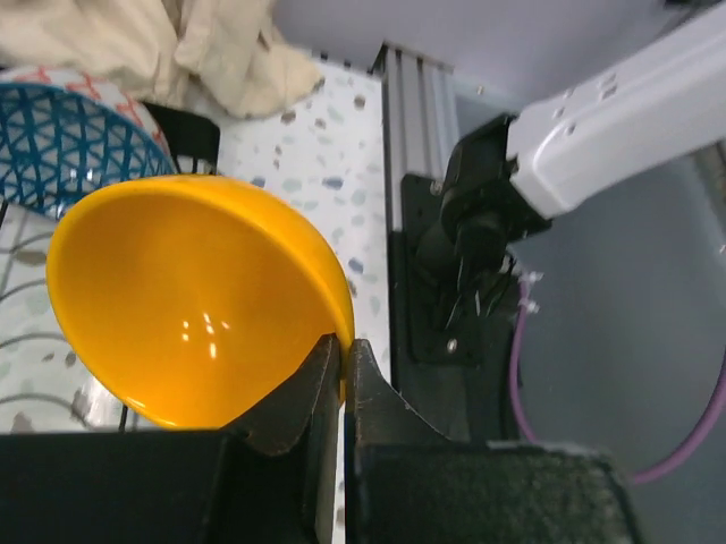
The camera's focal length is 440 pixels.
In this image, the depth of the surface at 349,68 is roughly 51.0cm.
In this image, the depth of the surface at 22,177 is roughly 29.5cm.
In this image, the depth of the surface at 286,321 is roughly 18.4cm.
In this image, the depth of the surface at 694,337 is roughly 52.6cm.
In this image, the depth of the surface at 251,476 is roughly 4.2cm.
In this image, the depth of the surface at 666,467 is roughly 41.0cm.
